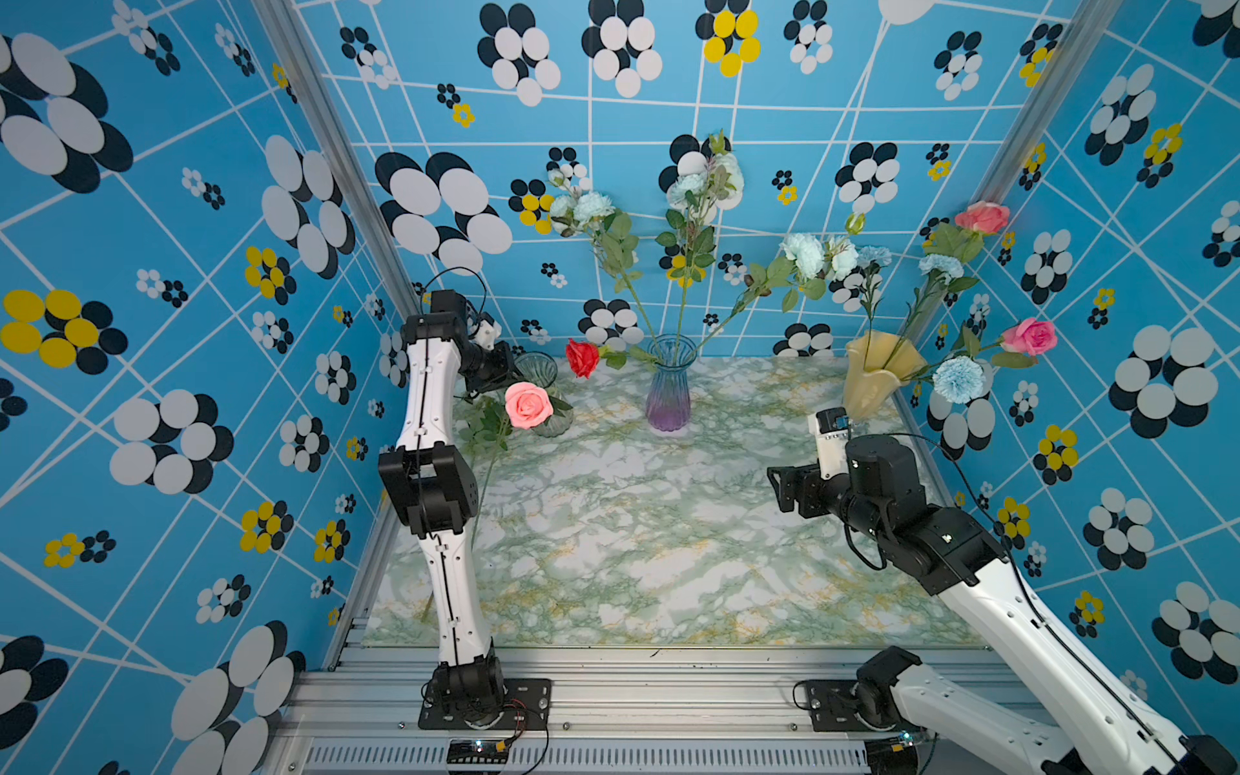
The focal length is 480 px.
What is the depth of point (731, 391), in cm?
118.2
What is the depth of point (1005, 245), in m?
0.894
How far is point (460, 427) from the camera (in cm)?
109.7
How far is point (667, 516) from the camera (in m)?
0.964
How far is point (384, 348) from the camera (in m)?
1.041
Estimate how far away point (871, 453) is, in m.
0.532
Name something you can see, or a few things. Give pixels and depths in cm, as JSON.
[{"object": "aluminium base rail", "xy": [655, 710], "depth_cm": 75.5}, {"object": "purple blue glass vase", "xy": [670, 396], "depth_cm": 107.7}, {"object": "small green circuit board", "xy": [464, 750], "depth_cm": 73.3}, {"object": "red rose stem", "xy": [619, 359], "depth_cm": 88.4}, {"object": "white blue flower bunch", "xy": [805, 263], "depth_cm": 75.2}, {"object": "yellow fluted glass vase", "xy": [876, 363], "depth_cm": 100.1}]
